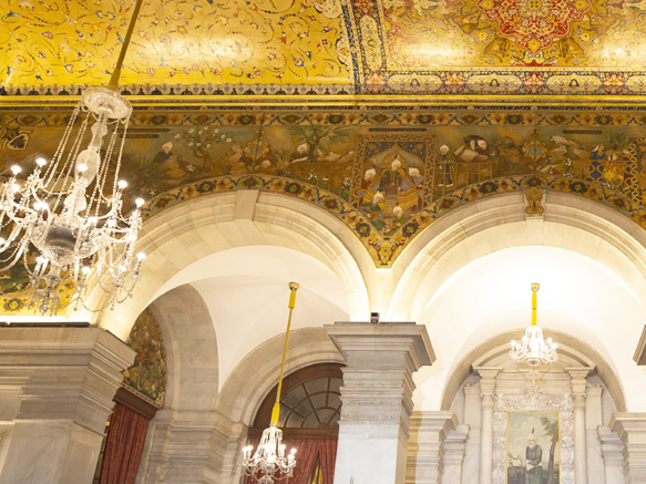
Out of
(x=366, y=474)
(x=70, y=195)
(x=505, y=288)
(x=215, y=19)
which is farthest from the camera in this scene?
(x=505, y=288)

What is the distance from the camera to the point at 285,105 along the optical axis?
29.9ft

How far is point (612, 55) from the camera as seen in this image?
8.20 m

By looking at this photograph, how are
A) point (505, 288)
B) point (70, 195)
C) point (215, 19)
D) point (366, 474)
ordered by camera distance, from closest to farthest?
point (70, 195) → point (366, 474) → point (215, 19) → point (505, 288)

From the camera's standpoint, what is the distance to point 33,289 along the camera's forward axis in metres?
8.35

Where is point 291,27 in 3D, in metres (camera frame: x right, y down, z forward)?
(-0.29, -2.29, 8.53)

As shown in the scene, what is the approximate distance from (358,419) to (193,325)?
15.5 feet

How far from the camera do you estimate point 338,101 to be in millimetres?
8974

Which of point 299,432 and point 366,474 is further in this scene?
point 299,432

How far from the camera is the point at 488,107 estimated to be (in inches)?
340

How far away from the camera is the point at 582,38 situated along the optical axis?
8090 millimetres

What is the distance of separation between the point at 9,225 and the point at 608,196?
6.40m

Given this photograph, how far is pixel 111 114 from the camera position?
5885 millimetres

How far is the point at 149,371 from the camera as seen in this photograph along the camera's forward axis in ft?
35.9

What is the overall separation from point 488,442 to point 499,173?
19.7ft

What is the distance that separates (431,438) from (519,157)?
4802mm

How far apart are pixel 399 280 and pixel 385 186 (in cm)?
114

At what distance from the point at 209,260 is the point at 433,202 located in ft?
10.0

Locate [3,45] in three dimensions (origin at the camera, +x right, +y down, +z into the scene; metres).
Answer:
(-3.36, -2.10, 9.13)

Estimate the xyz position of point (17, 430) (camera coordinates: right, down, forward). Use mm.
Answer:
(-2805, 1774, 7789)

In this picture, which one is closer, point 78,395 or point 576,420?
point 78,395

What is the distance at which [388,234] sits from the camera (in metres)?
8.14

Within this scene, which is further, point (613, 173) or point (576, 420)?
point (576, 420)
